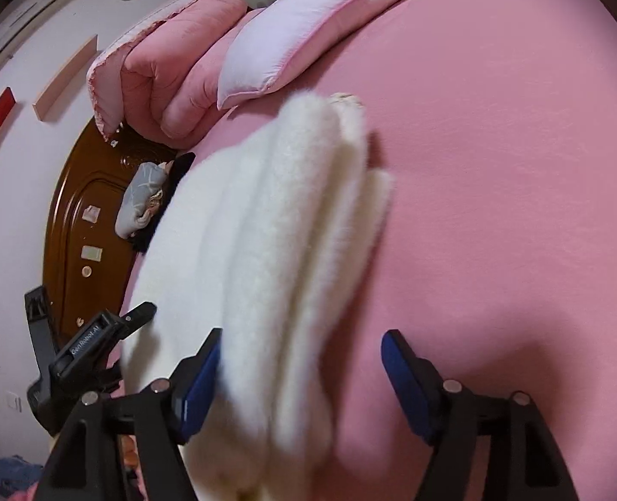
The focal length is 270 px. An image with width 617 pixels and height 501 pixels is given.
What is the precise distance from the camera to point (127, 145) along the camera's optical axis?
78.6 centimetres

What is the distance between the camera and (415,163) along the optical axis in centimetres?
13.2

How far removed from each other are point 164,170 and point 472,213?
0.825 meters

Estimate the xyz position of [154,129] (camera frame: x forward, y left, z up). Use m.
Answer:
(0.744, 0.537, 0.433)

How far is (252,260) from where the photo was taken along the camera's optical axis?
0.299 feet

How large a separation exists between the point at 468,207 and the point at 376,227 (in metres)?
0.049

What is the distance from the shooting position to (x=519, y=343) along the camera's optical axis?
0.065m

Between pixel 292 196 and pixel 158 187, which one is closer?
pixel 292 196

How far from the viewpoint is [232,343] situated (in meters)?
0.090

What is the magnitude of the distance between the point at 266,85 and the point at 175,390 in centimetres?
27.7

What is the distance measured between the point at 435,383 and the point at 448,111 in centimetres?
14.4

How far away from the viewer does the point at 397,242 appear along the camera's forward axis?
124 millimetres

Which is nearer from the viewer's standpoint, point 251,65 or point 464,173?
point 464,173

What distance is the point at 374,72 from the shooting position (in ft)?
0.636

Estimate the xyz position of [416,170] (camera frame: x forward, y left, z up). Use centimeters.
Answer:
(13.1, -5.8, 4.4)

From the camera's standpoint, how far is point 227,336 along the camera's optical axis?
9.2cm

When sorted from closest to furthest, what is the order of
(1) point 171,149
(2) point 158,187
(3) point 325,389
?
(3) point 325,389 < (2) point 158,187 < (1) point 171,149

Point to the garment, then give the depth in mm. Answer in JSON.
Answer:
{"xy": [270, 234], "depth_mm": 90}
